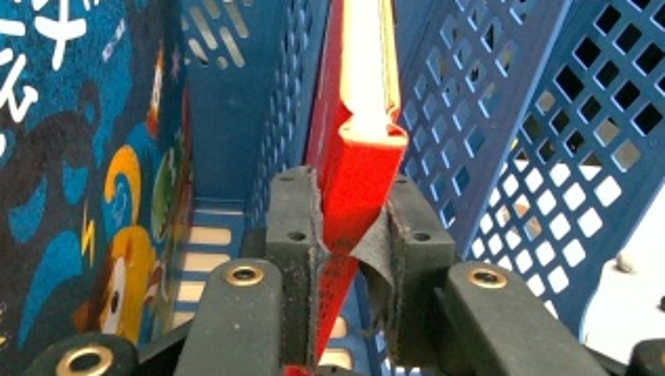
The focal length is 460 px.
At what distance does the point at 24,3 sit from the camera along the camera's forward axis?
89 millimetres

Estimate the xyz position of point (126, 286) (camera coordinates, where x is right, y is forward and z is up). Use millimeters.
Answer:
(-83, 178, -40)

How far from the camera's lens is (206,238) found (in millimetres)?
340

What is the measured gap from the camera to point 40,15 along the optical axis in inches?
3.78

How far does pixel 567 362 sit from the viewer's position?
5.7 cm

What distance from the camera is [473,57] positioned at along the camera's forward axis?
0.697 ft

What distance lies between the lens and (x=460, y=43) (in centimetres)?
22.3

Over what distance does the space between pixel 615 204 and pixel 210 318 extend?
233 millimetres

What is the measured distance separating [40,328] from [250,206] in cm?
22.1

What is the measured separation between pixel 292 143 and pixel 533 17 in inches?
4.05

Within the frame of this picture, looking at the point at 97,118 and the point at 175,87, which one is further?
the point at 175,87

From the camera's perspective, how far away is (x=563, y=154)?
268 millimetres

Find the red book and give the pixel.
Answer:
(359, 158)

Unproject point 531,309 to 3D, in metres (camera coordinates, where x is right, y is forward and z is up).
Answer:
(0.028, 0.066, -0.017)

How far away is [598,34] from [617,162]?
69mm

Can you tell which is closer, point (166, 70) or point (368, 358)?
point (166, 70)

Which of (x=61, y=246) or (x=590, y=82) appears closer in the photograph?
(x=61, y=246)

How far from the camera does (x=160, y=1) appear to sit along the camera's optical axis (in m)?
0.191
